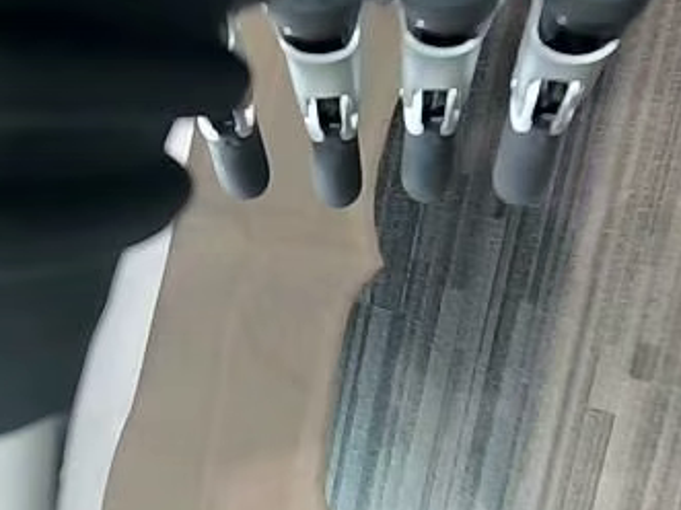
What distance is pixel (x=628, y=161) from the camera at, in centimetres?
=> I'd say 67.7 centimetres.
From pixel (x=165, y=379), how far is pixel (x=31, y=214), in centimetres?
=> About 41.8 centimetres.
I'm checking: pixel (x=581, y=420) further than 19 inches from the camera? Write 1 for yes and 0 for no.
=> 1
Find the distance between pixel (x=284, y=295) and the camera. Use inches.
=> Estimated at 20.1 inches.
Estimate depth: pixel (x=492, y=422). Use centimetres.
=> About 75.1 centimetres from the camera.
